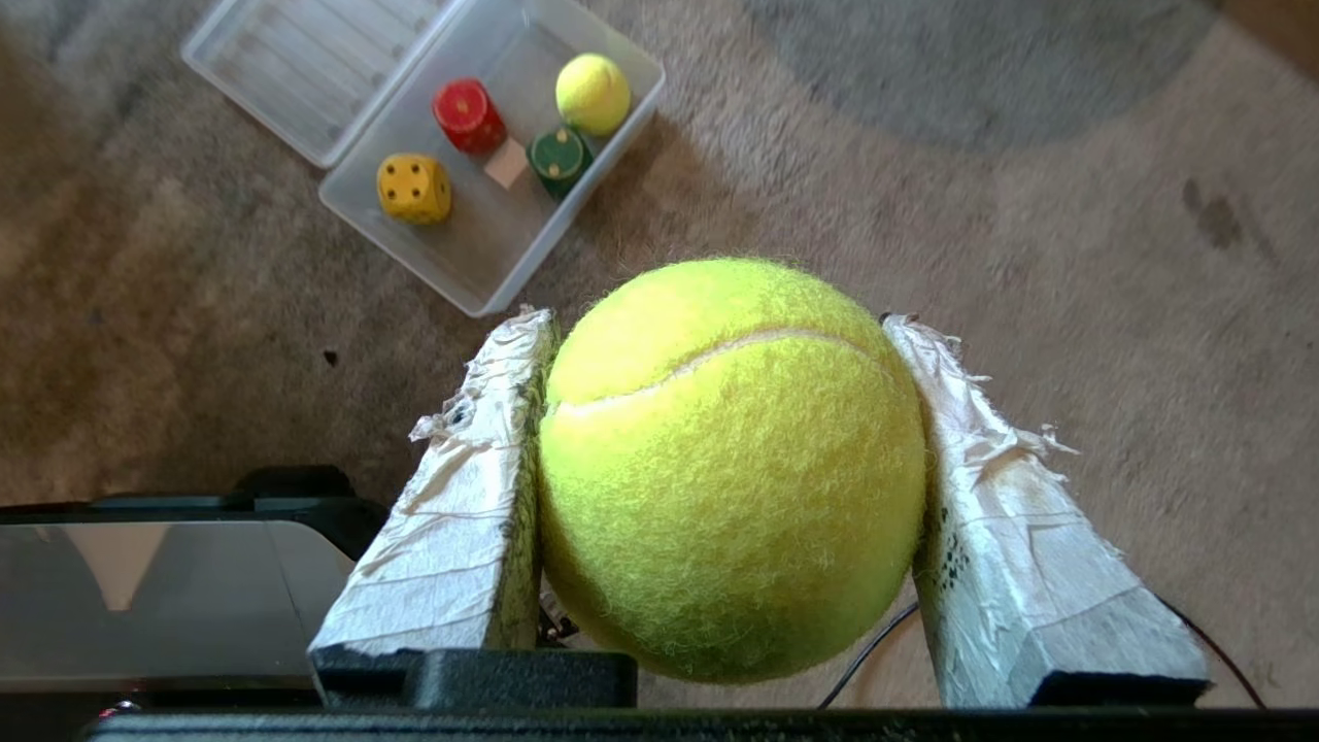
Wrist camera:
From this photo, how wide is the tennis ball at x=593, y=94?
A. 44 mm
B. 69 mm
B. 69 mm
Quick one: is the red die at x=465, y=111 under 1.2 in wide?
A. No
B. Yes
A. No
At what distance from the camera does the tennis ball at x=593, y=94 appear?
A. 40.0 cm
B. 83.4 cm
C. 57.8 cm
C. 57.8 cm
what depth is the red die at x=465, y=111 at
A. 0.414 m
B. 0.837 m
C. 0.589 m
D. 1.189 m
C. 0.589 m
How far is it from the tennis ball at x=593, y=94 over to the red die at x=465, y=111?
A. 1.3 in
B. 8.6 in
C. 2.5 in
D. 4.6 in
D. 4.6 in
